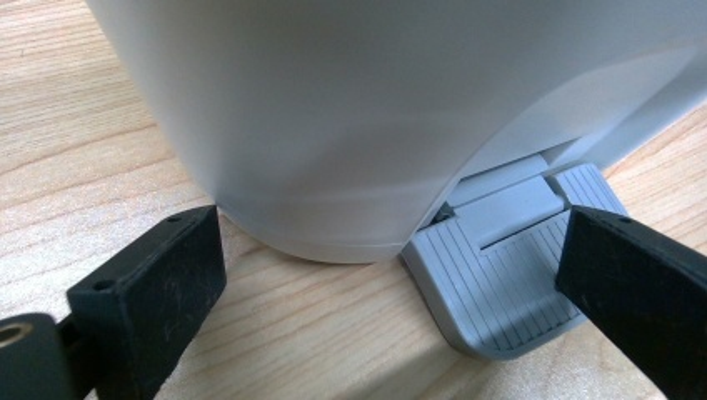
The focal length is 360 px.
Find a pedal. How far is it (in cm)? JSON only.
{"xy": [502, 284], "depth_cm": 9.7}
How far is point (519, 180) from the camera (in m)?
0.11
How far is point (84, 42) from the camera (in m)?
0.13
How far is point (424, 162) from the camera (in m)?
0.06
